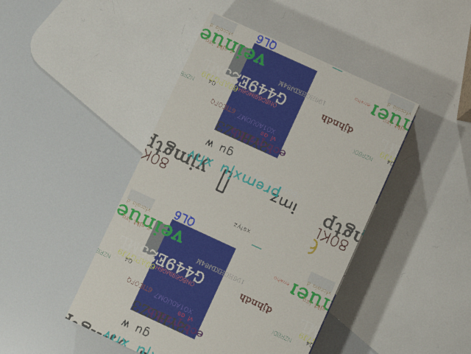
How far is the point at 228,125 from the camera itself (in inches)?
23.71

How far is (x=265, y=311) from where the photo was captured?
0.590 meters

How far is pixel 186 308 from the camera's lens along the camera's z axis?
59.0cm

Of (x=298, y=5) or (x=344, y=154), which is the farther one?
(x=298, y=5)

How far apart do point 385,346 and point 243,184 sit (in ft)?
0.431

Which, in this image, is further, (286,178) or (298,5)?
(298,5)

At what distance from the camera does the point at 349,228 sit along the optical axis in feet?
1.952

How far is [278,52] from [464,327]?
0.654 ft

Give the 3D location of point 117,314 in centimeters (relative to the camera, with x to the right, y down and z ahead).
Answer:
(-6.8, 7.9, 59.0)

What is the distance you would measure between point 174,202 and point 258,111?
73 mm

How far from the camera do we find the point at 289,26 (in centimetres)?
63.8

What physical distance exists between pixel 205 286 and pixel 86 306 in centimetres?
7.0

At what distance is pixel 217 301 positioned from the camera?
1.937 ft

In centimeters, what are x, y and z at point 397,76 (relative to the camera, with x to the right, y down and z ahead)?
(10.0, -6.2, 63.4)

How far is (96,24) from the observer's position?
639 mm

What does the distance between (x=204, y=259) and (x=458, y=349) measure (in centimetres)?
16.4

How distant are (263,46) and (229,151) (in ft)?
0.218

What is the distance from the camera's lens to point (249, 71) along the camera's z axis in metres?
0.606

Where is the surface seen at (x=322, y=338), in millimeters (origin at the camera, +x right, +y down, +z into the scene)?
(53, 98, 617)

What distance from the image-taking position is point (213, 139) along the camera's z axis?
1.973 feet
